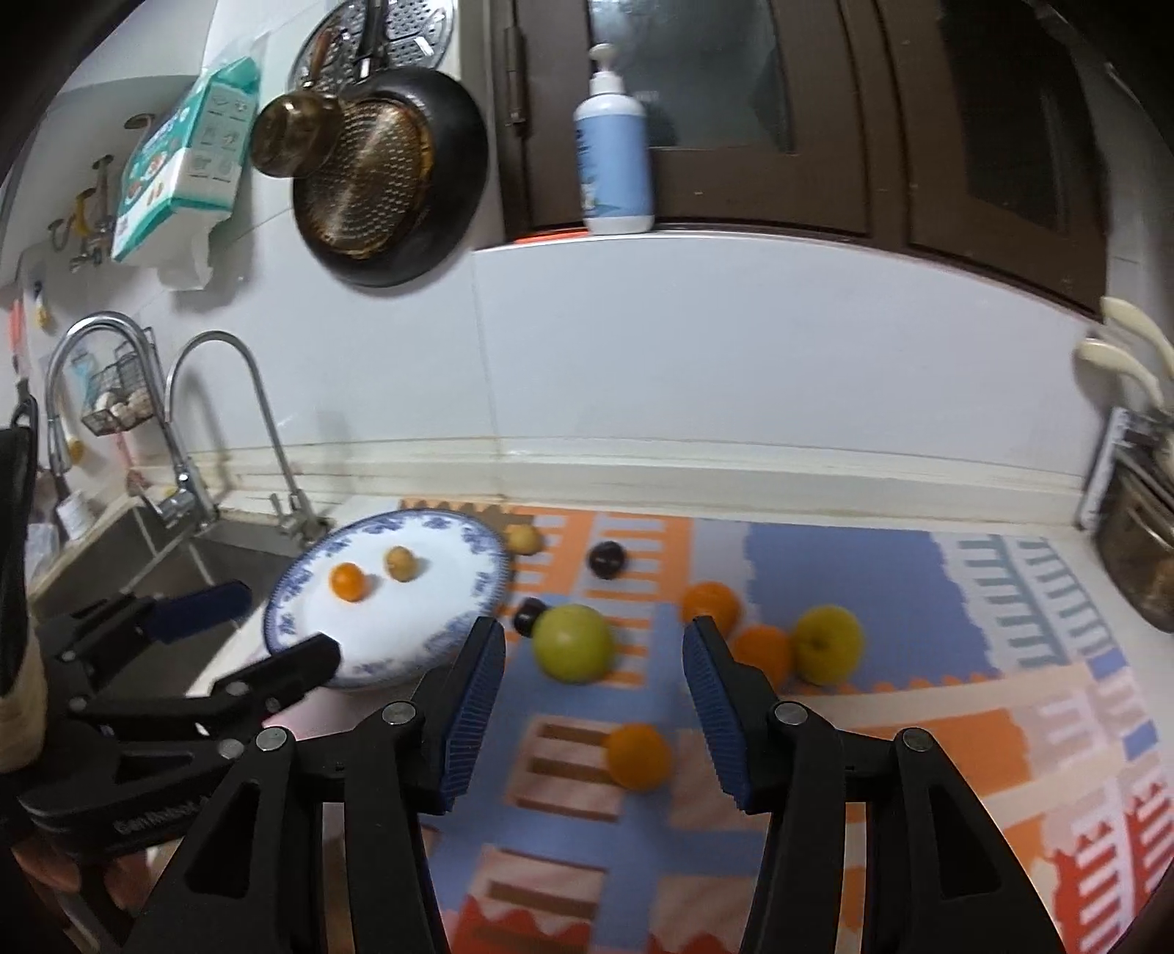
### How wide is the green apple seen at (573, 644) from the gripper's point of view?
5.0 cm.

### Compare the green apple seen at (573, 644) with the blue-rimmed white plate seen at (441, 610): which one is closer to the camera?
The green apple.

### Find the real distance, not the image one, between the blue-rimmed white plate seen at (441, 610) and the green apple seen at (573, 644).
12.2 cm.

